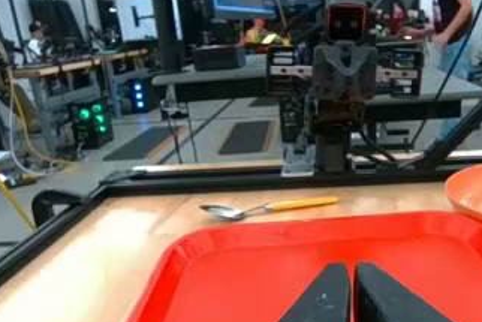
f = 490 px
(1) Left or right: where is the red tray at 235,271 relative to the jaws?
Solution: left
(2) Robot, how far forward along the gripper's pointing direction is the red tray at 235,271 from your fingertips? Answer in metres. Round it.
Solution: ~0.37 m
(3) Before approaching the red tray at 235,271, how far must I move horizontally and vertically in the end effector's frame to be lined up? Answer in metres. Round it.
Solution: left 0.09 m, then down 0.18 m
